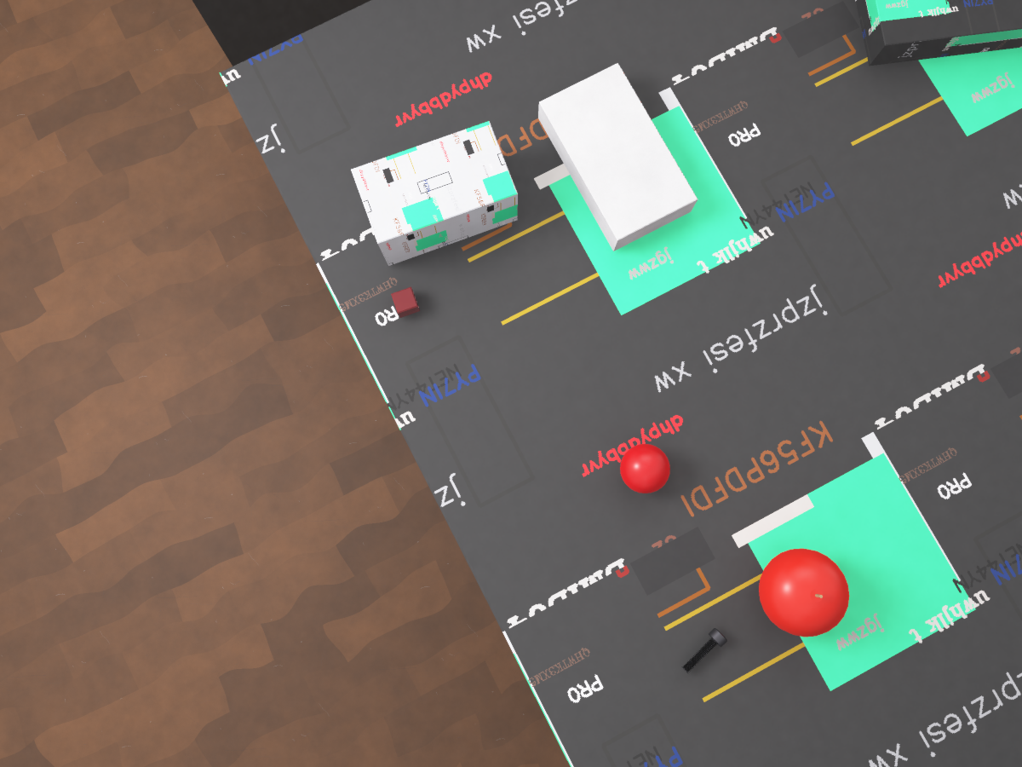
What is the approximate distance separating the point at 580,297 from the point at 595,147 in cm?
13.6

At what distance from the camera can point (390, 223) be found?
0.75 metres

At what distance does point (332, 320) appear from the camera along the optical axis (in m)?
1.45

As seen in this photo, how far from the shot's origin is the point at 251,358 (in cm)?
144.3

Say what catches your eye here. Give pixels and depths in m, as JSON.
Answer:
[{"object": "bolt", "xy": [706, 648], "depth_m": 0.754}, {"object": "ball", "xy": [645, 469], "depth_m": 0.745}]

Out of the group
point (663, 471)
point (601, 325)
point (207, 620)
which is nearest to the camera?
point (663, 471)

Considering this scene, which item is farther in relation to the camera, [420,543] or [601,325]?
[420,543]

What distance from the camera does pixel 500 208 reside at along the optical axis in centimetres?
77.6

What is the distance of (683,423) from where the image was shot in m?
0.79

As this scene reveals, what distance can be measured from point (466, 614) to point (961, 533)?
0.79 metres

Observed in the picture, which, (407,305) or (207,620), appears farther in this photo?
(207,620)

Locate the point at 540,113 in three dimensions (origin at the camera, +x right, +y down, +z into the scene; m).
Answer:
(0.027, -0.251, 0.822)

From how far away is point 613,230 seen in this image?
0.79m

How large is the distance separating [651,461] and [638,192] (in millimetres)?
242

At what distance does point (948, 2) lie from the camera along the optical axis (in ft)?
2.67

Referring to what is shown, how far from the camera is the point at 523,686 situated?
4.470 feet

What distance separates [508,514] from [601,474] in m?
0.09

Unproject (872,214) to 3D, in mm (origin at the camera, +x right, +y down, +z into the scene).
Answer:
(337, -158, 824)
